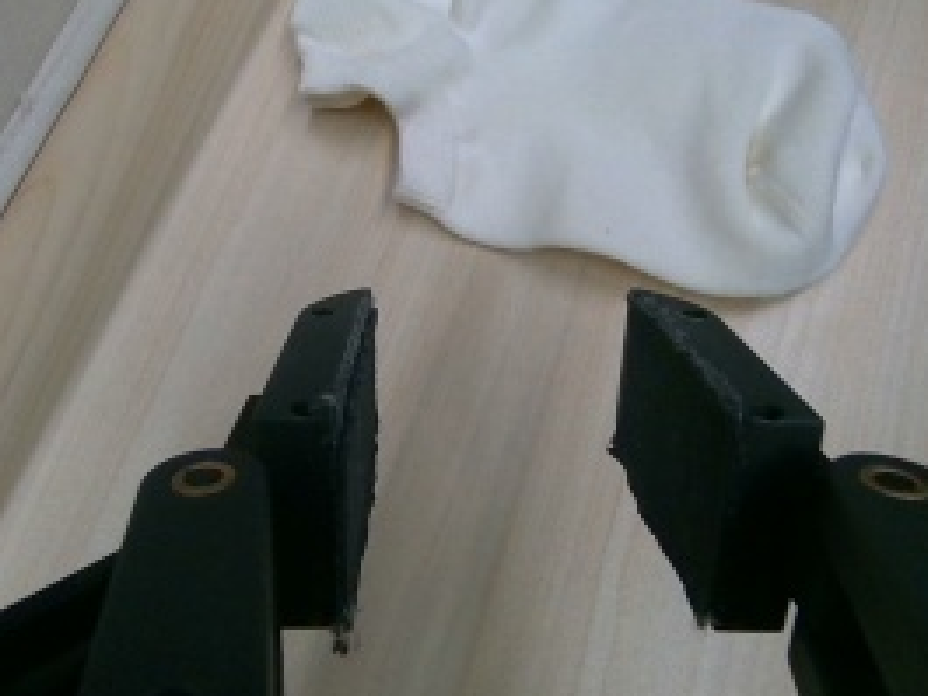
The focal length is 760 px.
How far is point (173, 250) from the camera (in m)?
0.181
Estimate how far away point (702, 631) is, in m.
0.156
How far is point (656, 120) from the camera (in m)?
0.192
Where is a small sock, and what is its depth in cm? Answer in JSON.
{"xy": [639, 124], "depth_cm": 19.1}
